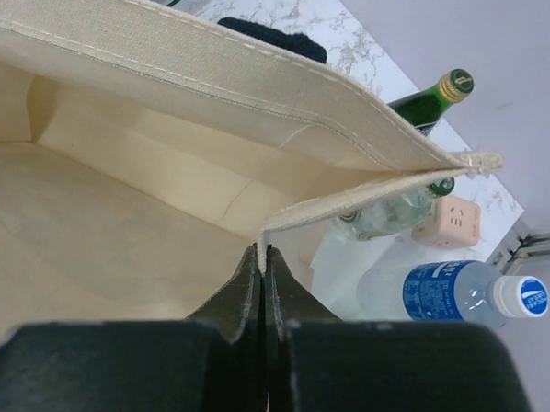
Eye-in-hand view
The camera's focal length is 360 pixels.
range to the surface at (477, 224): 18 inches
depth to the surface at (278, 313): 3 inches
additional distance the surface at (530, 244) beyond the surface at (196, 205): 9 inches
